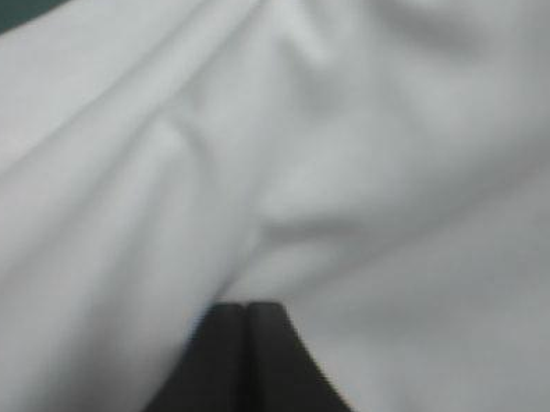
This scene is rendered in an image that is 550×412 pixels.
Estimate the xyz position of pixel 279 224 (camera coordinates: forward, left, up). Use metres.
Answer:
(0.131, -0.001, -0.004)

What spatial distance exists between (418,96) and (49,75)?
7.0cm

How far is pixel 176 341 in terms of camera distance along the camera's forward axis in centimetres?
13.0

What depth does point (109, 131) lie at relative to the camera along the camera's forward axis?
125 millimetres

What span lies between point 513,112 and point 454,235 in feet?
0.090

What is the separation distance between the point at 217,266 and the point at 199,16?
4.7cm

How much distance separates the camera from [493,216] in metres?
0.144

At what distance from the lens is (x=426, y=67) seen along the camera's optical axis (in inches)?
5.30

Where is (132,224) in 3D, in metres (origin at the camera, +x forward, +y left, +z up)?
(0.125, 0.026, -0.003)

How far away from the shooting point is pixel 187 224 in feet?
0.416

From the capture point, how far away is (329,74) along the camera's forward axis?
13.0 cm

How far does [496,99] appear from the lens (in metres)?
0.138

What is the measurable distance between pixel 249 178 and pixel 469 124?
45mm

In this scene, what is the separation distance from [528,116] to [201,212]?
68 mm

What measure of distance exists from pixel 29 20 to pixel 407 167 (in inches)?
2.95

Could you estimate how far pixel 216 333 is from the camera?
103mm

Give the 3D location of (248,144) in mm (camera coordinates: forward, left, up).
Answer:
(128, 5, 12)

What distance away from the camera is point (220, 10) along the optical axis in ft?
0.419
